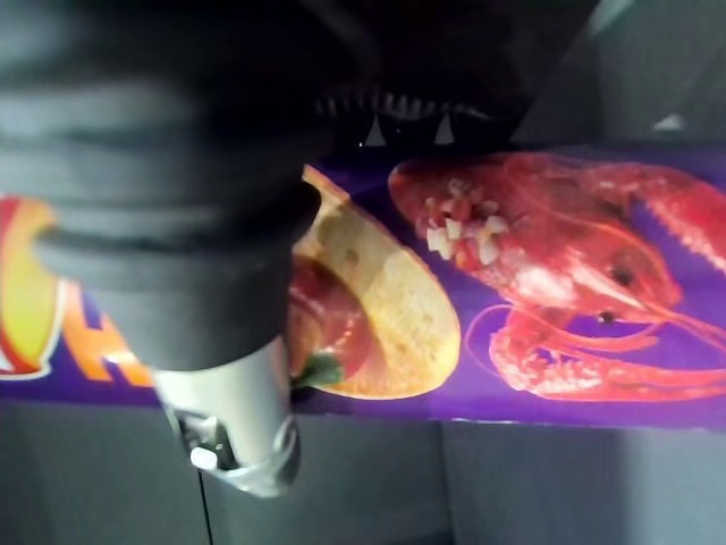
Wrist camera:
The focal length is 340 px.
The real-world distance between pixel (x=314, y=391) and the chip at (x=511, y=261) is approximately 5.7 cm.
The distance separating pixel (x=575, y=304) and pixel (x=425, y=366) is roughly 3.7 cm.
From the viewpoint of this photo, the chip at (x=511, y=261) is 7.8 cm away.
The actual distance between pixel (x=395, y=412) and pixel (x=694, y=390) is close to 7.0 cm.
